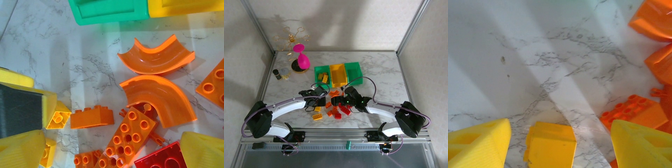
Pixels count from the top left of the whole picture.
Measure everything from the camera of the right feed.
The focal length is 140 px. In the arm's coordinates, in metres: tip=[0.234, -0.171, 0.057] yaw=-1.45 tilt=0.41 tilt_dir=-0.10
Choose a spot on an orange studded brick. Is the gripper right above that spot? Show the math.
Orange studded brick: pixel (633, 112)
Going straight down, the gripper lands at: (557, 106)
Gap right in the picture ≈ 0.065 m
Gap up in the picture ≈ 0.002 m
Picture right, in the arm's axes = (cos(yaw), sin(yaw)) = (cos(-1.45), sin(-1.45)) = (0.121, -0.993)
Picture up, in the arm's axes = (-sin(yaw), cos(yaw)) = (0.993, 0.121)
Move = gap right × picture right + gap up × picture up = 0.065 × (0.121, -0.993) + 0.002 × (0.993, 0.121) = (0.010, -0.064) m
Goal = tip + move = (0.234, -0.171) + (0.010, -0.064) = (0.244, -0.235) m
Length of the move = √(0.010² + (-0.064)²) = 0.065 m
Lined up (within 0.02 m)? 0.065 ≥ 0.02, so no
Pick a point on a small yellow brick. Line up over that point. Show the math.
Small yellow brick: pixel (550, 145)
Going straight down, the gripper lands at: (557, 106)
Gap right in the picture ≈ -0.008 m
Gap up in the picture ≈ -0.023 m
Picture right, in the arm's axes = (cos(yaw), sin(yaw)) = (cos(-1.45), sin(-1.45)) = (0.121, -0.993)
Picture up, in the arm's axes = (-sin(yaw), cos(yaw)) = (0.993, 0.121)
Move = gap right × picture right + gap up × picture up = -0.008 × (0.121, -0.993) + (-0.023) × (0.993, 0.121) = (-0.024, 0.005) m
Goal = tip + move = (0.234, -0.171) + (-0.024, 0.005) = (0.210, -0.166) m
Length of the move = √((-0.024)² + 0.005²) = 0.025 m
Lined up to begin with (within 0.02 m)? 0.025 ≥ 0.02, so no
